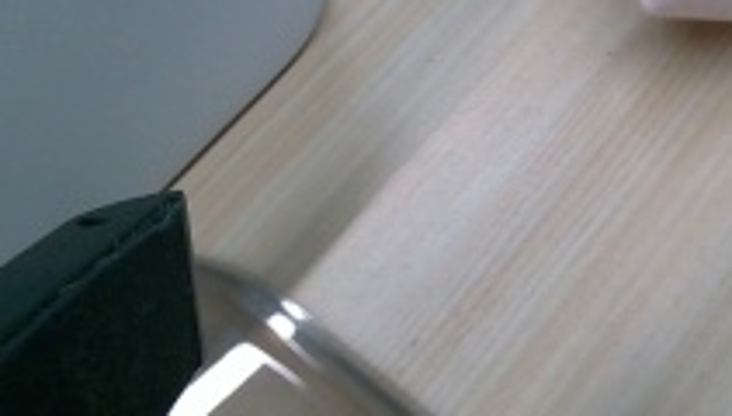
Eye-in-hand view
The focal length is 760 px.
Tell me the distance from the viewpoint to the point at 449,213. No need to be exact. Looks like 18cm.
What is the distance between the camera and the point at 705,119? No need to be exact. 18cm.
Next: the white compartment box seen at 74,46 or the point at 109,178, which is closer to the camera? The white compartment box seen at 74,46 is closest.
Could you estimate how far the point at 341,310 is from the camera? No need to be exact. Approximately 17cm.
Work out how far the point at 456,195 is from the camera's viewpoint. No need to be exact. Roughly 18cm.
